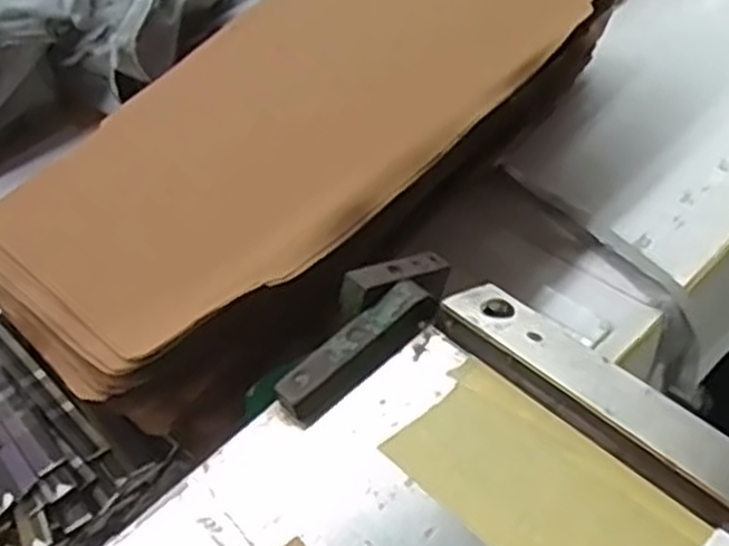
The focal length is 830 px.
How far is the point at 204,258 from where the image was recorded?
0.441m

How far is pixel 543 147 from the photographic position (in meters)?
0.620

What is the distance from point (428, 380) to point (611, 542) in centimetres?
9.8

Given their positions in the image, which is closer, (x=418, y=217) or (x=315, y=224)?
(x=315, y=224)

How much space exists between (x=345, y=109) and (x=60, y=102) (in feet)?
1.193

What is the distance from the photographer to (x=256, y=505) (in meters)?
0.339

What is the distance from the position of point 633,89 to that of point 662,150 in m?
0.075

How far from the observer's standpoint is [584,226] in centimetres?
55.9

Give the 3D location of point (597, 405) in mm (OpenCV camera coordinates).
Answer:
(92, 52, 333)

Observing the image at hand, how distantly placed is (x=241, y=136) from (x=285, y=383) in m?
0.179

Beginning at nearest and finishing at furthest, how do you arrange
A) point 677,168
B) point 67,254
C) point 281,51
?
point 67,254 → point 281,51 → point 677,168

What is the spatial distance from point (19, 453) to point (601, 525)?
297 millimetres

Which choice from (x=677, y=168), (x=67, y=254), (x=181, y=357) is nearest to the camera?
(x=181, y=357)

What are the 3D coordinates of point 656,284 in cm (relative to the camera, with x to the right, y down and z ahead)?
(18.0, 0.7, 52.0)

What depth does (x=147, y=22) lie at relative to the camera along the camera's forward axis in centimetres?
66.8

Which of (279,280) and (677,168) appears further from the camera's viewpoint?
(677,168)

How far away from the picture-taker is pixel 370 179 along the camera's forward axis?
45.8 centimetres

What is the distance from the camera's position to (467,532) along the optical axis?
12.67 inches

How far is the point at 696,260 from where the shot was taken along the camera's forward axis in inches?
20.89

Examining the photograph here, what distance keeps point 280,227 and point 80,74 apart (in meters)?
0.390

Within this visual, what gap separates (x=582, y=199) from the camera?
582 millimetres

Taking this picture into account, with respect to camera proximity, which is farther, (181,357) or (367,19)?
(367,19)

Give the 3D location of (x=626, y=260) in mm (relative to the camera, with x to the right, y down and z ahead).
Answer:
(167, -8, 536)
